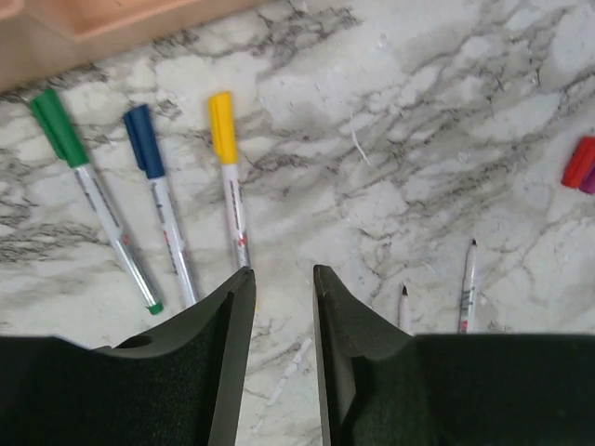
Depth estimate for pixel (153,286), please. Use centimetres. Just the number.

23

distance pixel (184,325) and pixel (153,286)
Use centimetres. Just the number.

16

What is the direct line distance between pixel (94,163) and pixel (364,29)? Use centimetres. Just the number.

18

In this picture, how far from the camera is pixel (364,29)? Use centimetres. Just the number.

22

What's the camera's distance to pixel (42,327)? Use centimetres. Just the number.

23

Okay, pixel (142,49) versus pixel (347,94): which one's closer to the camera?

pixel (142,49)

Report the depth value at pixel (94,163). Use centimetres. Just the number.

21

